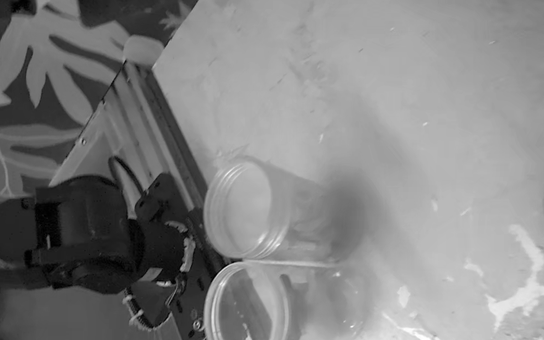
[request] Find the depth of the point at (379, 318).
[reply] Around 29.2 centimetres.
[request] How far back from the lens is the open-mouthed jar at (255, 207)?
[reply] That's 24.7 centimetres.
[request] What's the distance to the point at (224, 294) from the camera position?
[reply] Maybe 24.8 centimetres.
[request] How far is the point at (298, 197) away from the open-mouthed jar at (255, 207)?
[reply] Somewhere around 3.9 centimetres.
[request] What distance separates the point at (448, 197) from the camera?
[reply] Its depth is about 28.2 centimetres.
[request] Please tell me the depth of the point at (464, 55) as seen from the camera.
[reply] Close to 30.3 centimetres.
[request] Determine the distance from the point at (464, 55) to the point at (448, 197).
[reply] ~11.2 centimetres
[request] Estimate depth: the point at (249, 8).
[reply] 48.4 centimetres, roughly.
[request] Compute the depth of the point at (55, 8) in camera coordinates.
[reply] It's 54.1 centimetres away.
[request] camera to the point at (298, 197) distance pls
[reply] Somewhere near 27.1 centimetres.
